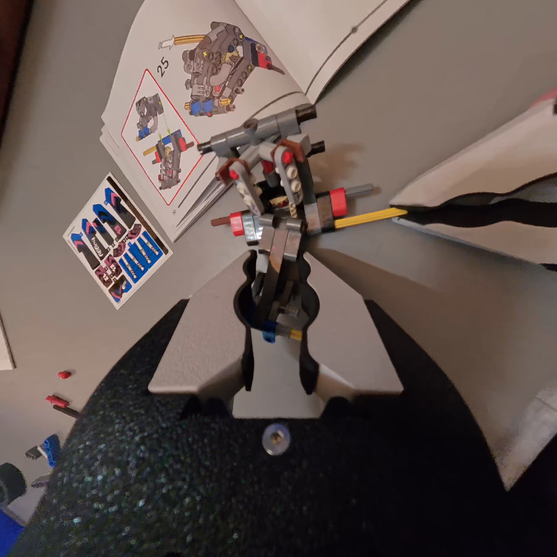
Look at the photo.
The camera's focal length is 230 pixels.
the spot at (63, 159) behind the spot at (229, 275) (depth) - 8.9 cm
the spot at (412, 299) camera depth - 14.6 cm
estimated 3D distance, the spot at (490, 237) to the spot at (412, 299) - 5.4 cm
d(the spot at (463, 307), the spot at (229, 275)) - 13.8 cm
